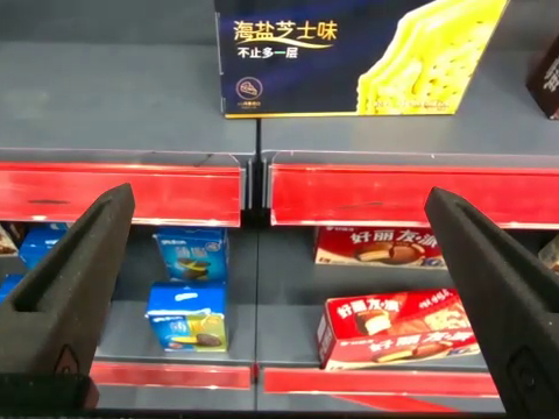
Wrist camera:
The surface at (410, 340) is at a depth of 53 cm.
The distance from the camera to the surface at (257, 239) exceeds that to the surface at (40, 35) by 38 cm.
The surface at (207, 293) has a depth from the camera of 50 cm.
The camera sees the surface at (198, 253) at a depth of 58 cm.
